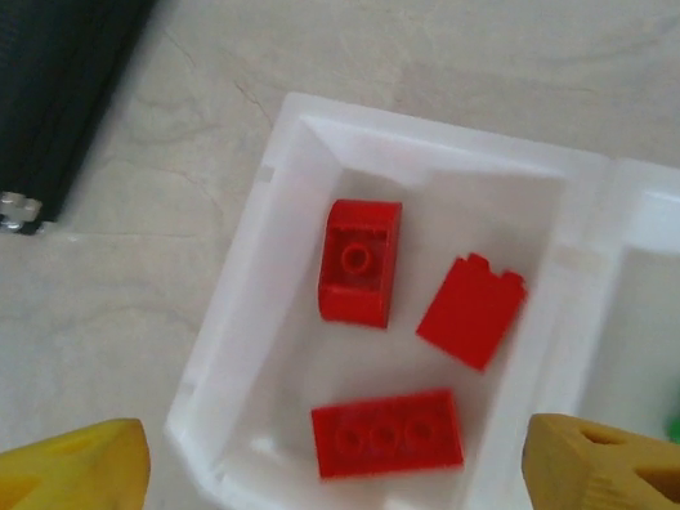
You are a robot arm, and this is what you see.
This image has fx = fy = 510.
Measured in 3D, the distance from pixel (493, 151) to the red bin seen at (242, 330) is 0.119 m.
Measured from the camera, the closer of pixel (493, 151) and pixel (340, 443) is pixel (493, 151).
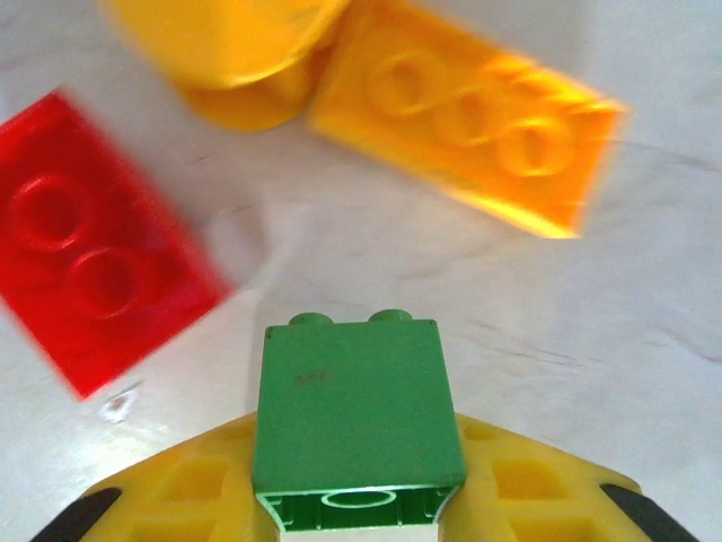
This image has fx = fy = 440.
Measured in 3D, the distance from the green studded plastic brick seen at (359, 424) to the flat orange brick seen at (468, 124) is 0.067 m.
Measured from the camera, the closer of the green studded plastic brick seen at (359, 424) and the flat orange brick seen at (468, 124) is the green studded plastic brick.
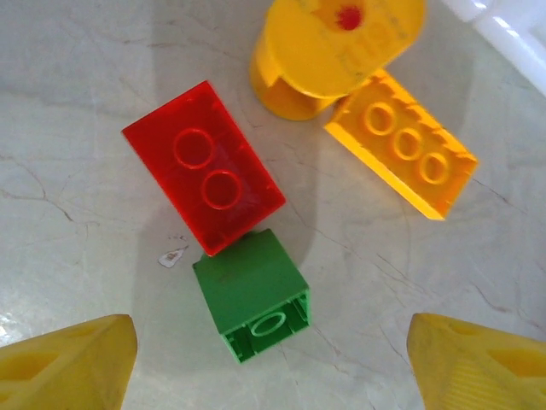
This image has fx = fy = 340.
Measured in 3D, the distance from the flat plate seen at (401, 158) to the glossy red lego seen at (203, 190) is 0.082 m.
Measured from the camera, the closer of the flat plate seen at (401, 158) and the green lego seen at (252, 303) is the green lego.
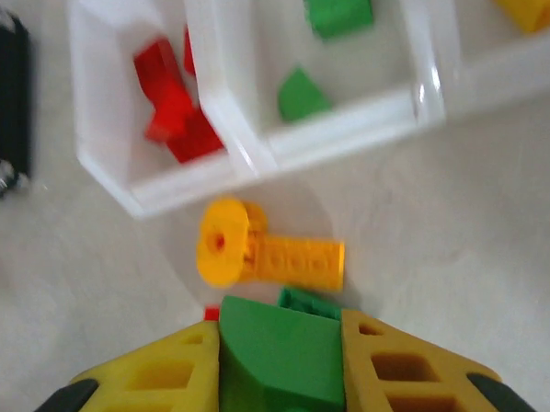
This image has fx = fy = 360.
Measured in 3D, the distance from the green lego seen at (278, 358) to the yellow-orange lego seen at (268, 251) is 0.188 m.
Measured from the camera, the closer of the yellow-orange lego seen at (268, 251) and the green lego seen at (278, 358) is the green lego.
